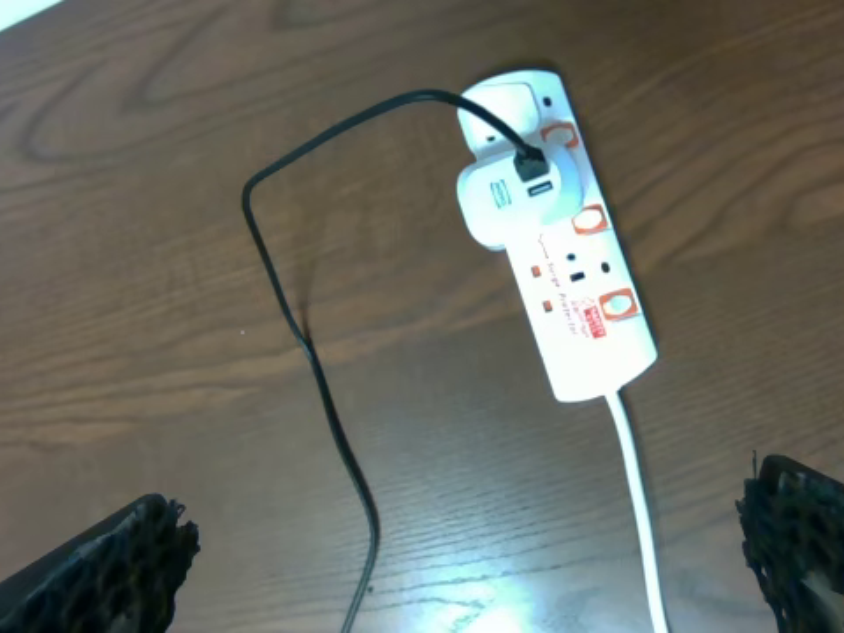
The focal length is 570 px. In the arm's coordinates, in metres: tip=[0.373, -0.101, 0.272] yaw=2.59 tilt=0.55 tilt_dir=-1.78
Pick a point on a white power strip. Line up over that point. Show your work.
White power strip: pixel (540, 218)
Going straight down, the gripper lands at: (531, 403)
Gap right in the picture ≈ 0.009 m
Gap up in the picture ≈ 0.106 m
Picture right, in the arm's axes = (cos(yaw), sin(yaw)) = (cos(2.59), sin(2.59)) = (-0.852, 0.524)
Picture up, in the arm's axes = (-sin(yaw), cos(yaw)) = (-0.524, -0.852)
Move = gap right × picture right + gap up × picture up = 0.009 × (-0.852, 0.524) + 0.106 × (-0.524, -0.852) = (-0.063, -0.086) m
Target = tip + move = (0.373, -0.101) + (-0.063, -0.086) = (0.310, -0.187) m
Distance to move = √((-0.063)² + (-0.086)²) = 0.107 m
Already lined up (within 0.02 m)? 0.107 ≥ 0.02, so no
